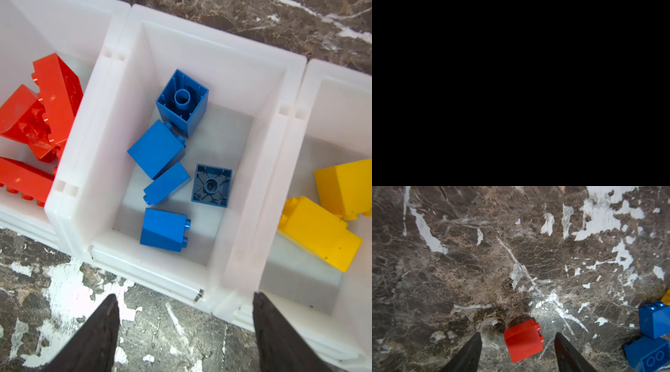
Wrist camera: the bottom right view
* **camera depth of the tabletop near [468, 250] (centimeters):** 11.5
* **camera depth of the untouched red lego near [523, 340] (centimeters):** 11.8
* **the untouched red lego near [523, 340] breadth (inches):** 1.5
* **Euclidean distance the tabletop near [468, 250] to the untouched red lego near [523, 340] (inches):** 4.4
